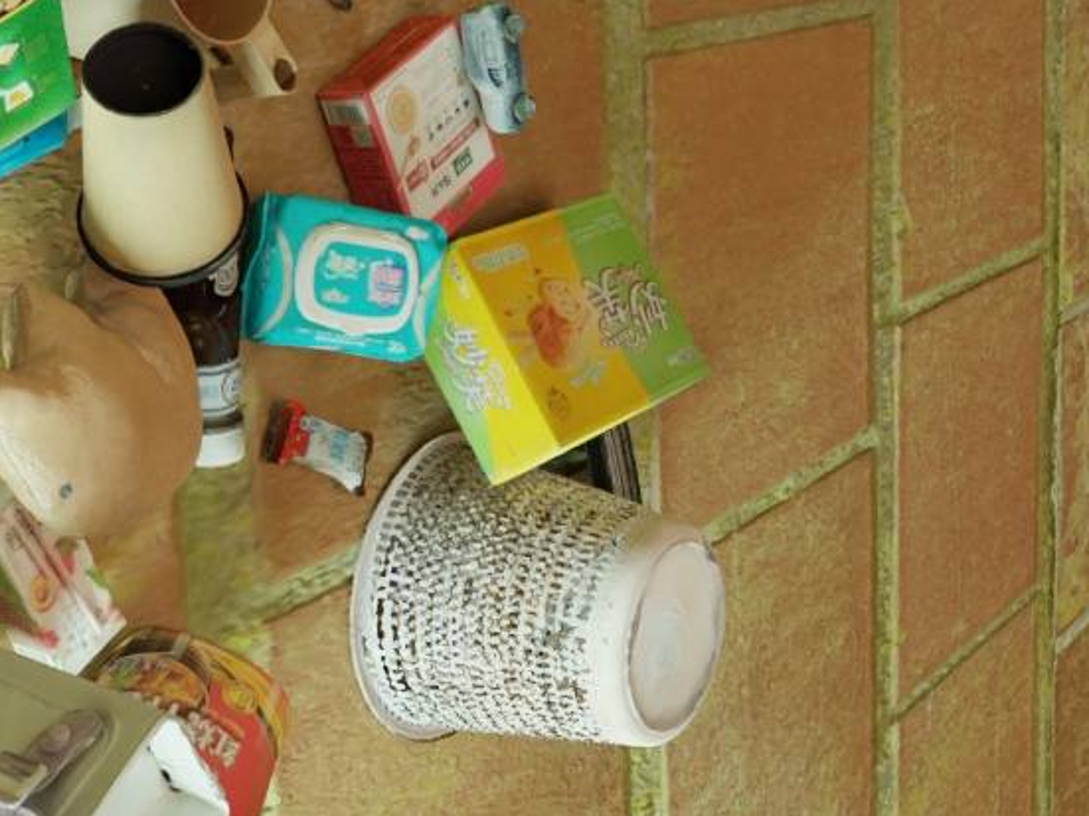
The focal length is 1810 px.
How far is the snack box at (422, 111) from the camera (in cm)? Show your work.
Opposite edges: (394, 27), (450, 235)
True span across the view ≈ 14.4 cm
Span in pixels = sqrt((450 - 394)^2 + (235 - 27)^2) = 215 px
Depth = focal length * true span / span in pixels = 1810 * 14.4 / 215 = 121.2 cm
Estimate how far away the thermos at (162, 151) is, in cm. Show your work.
Opposite edges: (157, 22), (155, 282)
True span across the view ≈ 13.3 cm
Span in pixels = sqrt((157 - 155)^2 + (282 - 22)^2) = 260 px
Depth = focal length * true span / span in pixels = 1810 * 13.3 / 260 = 92.6 cm
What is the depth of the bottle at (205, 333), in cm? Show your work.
Opposite edges: (211, 264), (216, 470)
True span across the view ≈ 12.0 cm
Span in pixels = sqrt((216 - 211)^2 + (470 - 264)^2) = 206 px
Depth = focal length * true span / span in pixels = 1810 * 12.0 / 206 = 105.4 cm
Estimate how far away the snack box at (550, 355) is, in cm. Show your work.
Opposite edges: (439, 387), (659, 274)
True span across the view ≈ 17.5 cm
Span in pixels = sqrt((659 - 439)^2 + (387 - 274)^2) = 247 px
Depth = focal length * true span / span in pixels = 1810 * 17.5 / 247 = 128.2 cm
